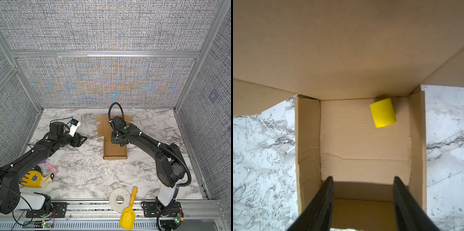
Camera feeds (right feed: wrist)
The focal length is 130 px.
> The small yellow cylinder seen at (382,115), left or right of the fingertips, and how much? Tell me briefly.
Probably 1.0 inches right.
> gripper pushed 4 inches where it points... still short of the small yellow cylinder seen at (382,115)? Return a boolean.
false
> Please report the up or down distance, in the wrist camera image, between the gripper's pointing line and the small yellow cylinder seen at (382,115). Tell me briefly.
Move 0.3 inches up.
